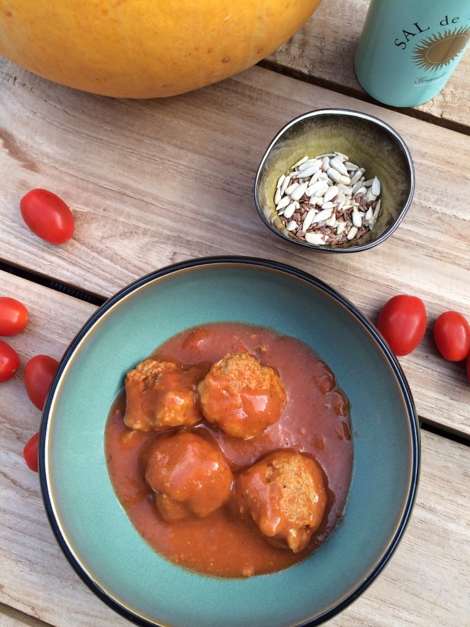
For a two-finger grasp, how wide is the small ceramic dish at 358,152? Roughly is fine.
8 cm
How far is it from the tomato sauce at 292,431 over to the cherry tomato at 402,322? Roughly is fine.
9 cm
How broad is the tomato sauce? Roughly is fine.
13 cm
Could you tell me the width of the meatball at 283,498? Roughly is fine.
5 cm
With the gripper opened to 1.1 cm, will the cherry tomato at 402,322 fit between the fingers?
no
